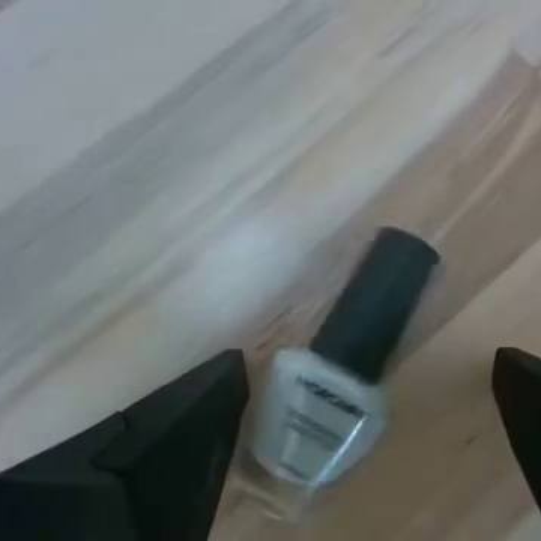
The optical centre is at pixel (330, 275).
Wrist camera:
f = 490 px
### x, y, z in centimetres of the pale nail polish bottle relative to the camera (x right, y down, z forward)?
(-0.3, 3.2, 10.0)

